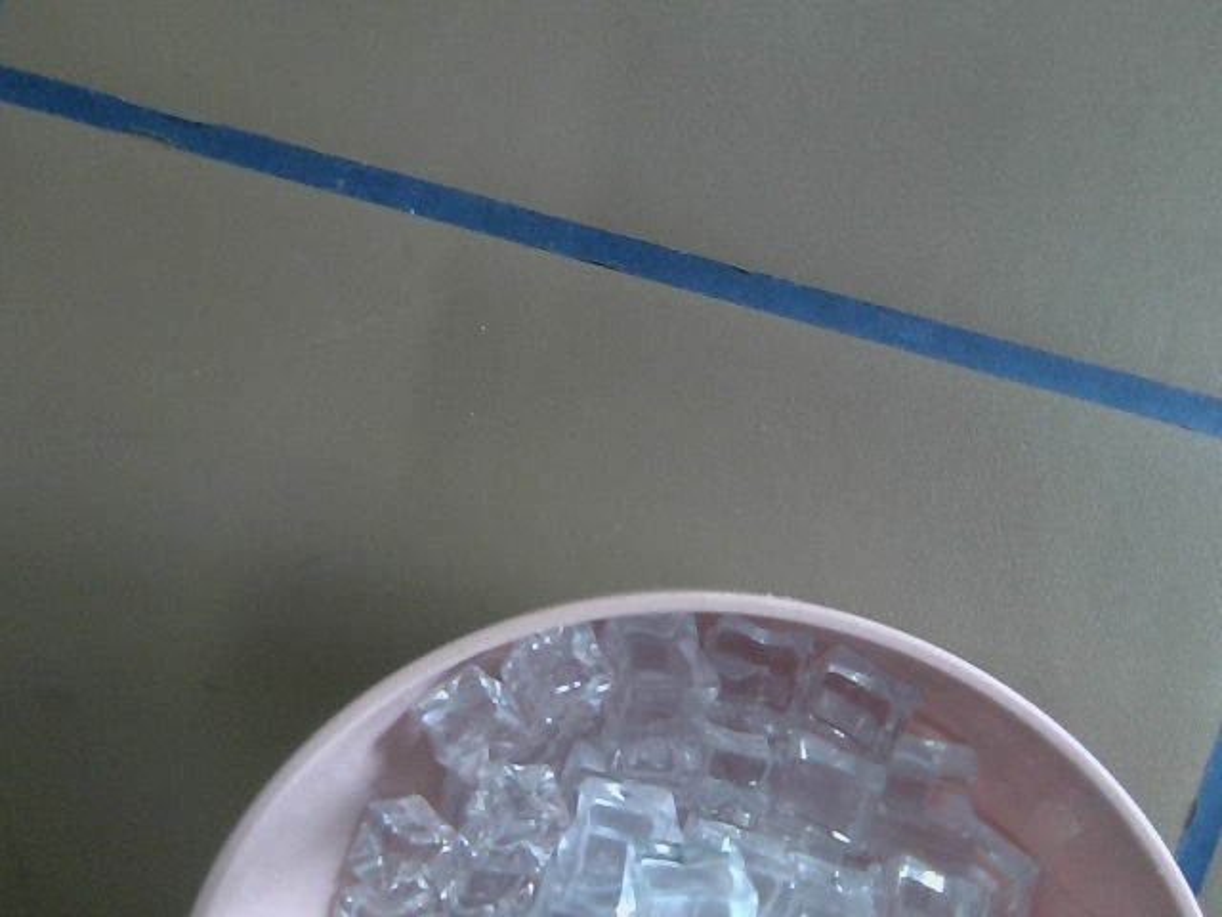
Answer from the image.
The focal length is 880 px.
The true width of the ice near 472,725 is 2.3cm.
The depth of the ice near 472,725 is 20.4cm.
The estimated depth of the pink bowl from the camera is 17.7cm.
